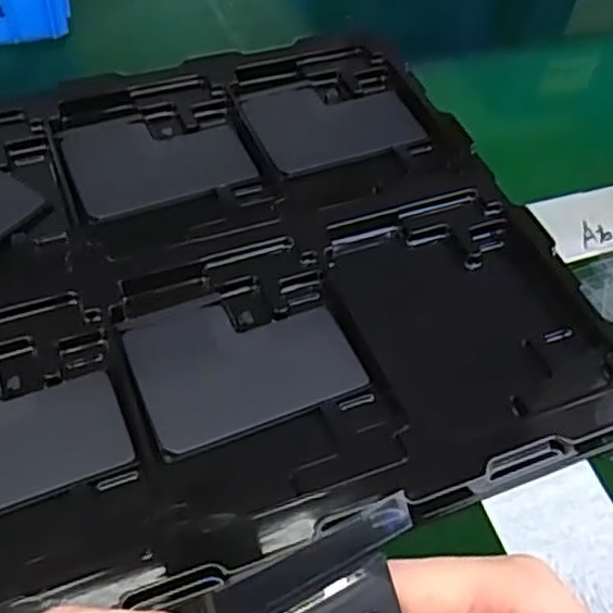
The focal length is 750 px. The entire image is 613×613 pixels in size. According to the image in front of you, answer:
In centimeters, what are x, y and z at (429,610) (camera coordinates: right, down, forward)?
(3.3, 8.0, 20.4)

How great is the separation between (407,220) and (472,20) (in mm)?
296

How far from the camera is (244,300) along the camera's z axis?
0.33 meters

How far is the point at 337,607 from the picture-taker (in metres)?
0.19

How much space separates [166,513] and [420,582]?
0.10 meters

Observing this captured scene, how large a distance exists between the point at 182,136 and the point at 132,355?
5.69 inches

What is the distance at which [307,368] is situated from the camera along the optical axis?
317mm

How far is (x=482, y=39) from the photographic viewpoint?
603mm

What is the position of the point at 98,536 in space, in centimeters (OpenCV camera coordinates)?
(-7.5, 8.2, 26.8)

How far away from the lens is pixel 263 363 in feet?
1.04

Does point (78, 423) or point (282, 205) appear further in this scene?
point (282, 205)

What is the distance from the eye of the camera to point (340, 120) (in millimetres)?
418

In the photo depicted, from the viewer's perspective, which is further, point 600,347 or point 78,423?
point 600,347

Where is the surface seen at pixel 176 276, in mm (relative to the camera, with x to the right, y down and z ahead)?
(-59, -14, 338)

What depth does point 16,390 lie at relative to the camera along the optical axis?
0.30 m

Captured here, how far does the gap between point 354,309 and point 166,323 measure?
8.3 centimetres

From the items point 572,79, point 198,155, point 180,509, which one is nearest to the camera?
point 180,509

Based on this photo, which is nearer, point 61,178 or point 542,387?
point 542,387

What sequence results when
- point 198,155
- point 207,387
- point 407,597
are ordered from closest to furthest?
point 407,597 → point 207,387 → point 198,155

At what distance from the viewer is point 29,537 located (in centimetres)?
26.9

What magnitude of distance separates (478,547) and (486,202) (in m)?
0.17

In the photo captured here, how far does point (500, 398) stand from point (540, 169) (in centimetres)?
49.1

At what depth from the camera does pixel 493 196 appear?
383 mm
